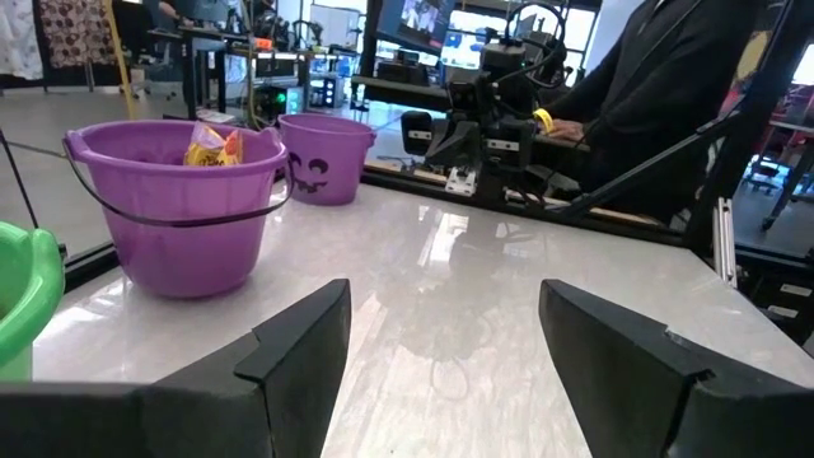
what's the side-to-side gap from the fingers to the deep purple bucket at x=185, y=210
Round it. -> 18 centimeters left
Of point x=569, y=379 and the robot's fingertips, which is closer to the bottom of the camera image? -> point x=569, y=379
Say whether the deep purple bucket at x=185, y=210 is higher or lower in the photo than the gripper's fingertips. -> higher
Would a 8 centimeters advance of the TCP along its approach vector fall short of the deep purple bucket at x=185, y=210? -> yes
